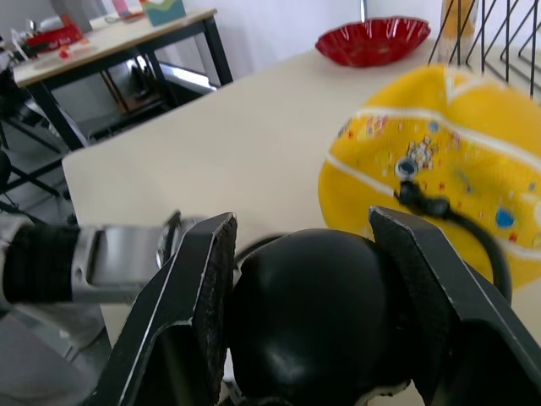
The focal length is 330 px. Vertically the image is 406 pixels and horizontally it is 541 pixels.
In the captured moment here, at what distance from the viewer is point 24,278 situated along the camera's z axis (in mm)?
234

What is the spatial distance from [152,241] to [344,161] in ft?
0.54

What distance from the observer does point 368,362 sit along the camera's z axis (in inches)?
2.46

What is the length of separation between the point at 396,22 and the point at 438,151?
630mm

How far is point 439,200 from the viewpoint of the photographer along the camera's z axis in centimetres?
22.4

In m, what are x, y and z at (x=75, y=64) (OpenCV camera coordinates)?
(-0.676, -0.468, 1.134)

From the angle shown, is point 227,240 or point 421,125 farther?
point 421,125

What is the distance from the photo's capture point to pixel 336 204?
0.26 m

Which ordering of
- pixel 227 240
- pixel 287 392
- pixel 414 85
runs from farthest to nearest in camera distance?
pixel 414 85, pixel 227 240, pixel 287 392

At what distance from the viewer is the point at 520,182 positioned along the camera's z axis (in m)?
0.19

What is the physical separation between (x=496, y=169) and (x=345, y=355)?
195 millimetres

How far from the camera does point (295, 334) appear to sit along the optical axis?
65 mm

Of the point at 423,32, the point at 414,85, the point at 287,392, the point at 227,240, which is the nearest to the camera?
the point at 287,392

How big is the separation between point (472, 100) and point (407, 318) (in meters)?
0.20

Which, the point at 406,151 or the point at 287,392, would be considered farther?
the point at 406,151

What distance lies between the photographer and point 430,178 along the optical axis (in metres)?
0.24

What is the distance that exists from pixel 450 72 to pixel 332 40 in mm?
600

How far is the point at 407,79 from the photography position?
24.5 cm

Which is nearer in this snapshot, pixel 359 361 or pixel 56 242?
pixel 359 361

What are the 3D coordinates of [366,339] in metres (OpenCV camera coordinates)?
(0.019, 0.027, 0.064)

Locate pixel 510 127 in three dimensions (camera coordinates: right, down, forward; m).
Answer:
(0.148, -0.045, 0.202)

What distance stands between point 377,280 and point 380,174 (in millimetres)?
197

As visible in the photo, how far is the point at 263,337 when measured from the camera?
0.07 meters
